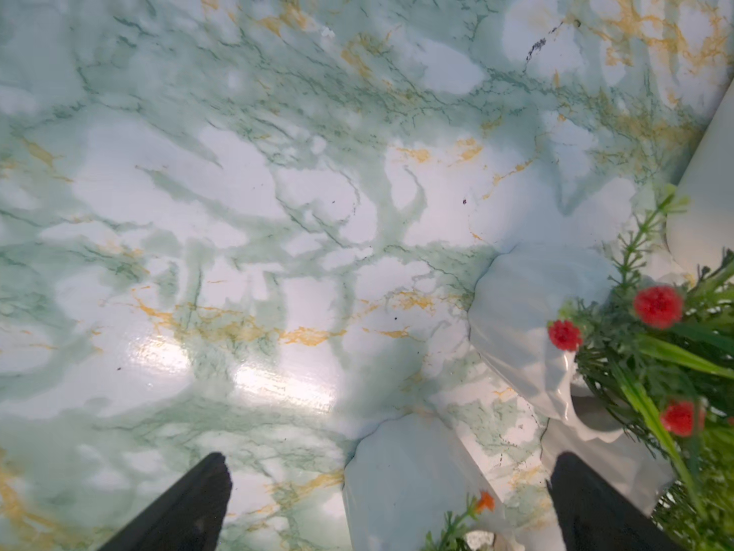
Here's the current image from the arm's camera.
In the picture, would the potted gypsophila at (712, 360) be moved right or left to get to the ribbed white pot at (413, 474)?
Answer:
left
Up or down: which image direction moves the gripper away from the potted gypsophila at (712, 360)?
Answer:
down
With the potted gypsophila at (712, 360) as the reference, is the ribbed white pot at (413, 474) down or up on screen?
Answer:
down
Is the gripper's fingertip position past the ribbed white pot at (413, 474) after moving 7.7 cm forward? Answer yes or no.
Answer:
yes
